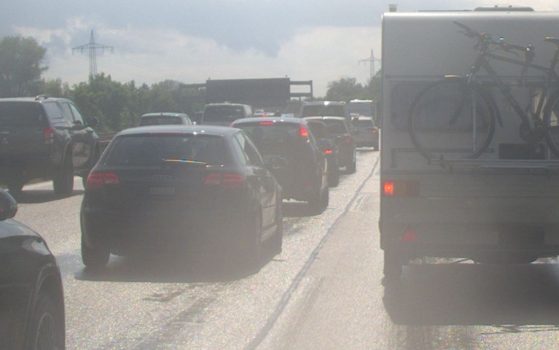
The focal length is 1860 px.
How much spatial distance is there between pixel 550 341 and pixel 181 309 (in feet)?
10.6

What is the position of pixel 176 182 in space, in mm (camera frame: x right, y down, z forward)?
(-955, 66, 17420)

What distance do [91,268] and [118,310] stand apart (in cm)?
375

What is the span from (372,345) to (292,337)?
2.14 feet

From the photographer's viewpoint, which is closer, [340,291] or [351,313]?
[351,313]

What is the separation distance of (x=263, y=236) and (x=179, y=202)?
95cm

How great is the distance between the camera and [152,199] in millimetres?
17257

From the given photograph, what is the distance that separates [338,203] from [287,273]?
11117 millimetres

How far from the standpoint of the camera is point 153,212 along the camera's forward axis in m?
17.4

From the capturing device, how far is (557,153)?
14.9 meters

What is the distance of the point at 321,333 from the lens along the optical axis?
1303 centimetres

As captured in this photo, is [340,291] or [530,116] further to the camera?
[340,291]

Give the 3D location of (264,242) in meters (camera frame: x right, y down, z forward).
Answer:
(-0.15, 0.64, 17.74)

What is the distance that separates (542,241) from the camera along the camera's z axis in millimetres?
15131

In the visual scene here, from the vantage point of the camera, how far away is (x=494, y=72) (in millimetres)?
15005

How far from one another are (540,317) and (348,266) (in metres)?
3.90

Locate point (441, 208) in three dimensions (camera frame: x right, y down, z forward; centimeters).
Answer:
(131, 27, 1511)

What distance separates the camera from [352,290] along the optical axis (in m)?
15.9

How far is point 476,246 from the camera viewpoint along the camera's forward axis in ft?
50.0

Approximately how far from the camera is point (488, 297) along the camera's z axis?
15537 mm

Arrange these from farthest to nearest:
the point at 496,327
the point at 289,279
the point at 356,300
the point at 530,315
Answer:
1. the point at 289,279
2. the point at 356,300
3. the point at 530,315
4. the point at 496,327

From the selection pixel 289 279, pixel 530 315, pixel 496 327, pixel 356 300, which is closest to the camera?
pixel 496 327

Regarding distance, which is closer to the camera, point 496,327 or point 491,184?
point 496,327
